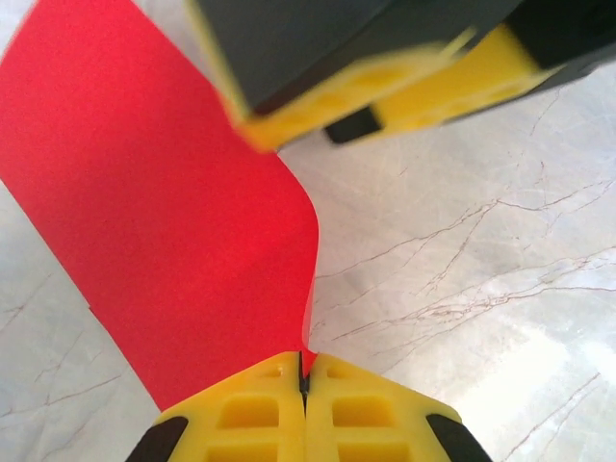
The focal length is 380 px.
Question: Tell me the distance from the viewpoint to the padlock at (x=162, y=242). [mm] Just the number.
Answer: Padlock not found.

Question: Please estimate how far the paper at (x=164, y=221) lies from the spot at pixel (x=98, y=26). [mm] Just the number.
Answer: 97

